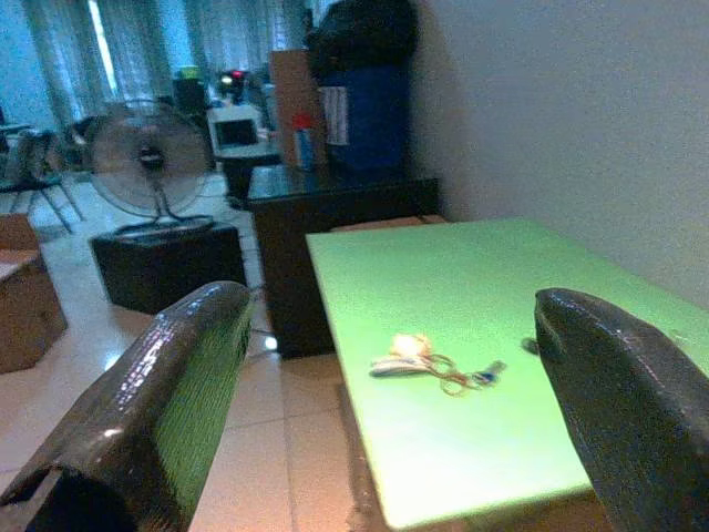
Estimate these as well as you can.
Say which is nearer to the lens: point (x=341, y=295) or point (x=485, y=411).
point (x=485, y=411)
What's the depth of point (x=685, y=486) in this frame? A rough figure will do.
~0.06 meters
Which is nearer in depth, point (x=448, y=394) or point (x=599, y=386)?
point (x=599, y=386)
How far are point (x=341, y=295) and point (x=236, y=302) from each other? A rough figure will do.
~0.54 meters
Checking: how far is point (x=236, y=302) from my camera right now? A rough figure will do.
~0.09 meters
